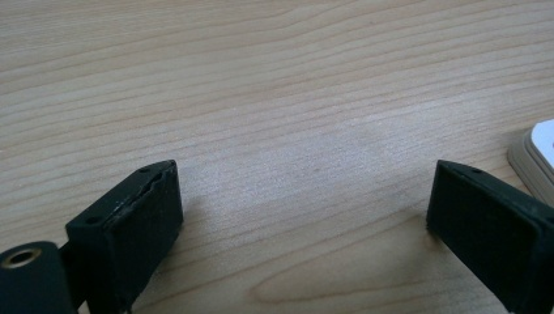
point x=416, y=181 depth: 0.106m
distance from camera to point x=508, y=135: 0.115m
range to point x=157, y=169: 0.078m
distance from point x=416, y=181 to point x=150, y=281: 0.099m
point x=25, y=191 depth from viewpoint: 0.105m
